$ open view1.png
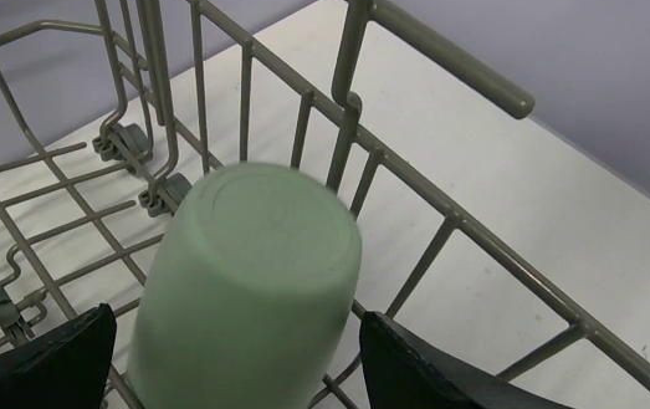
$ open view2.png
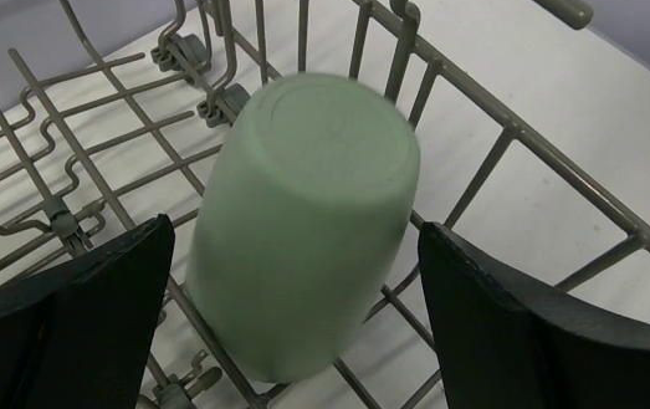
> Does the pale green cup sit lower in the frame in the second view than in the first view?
No
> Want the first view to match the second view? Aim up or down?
Down
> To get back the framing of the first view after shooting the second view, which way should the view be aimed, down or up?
Up
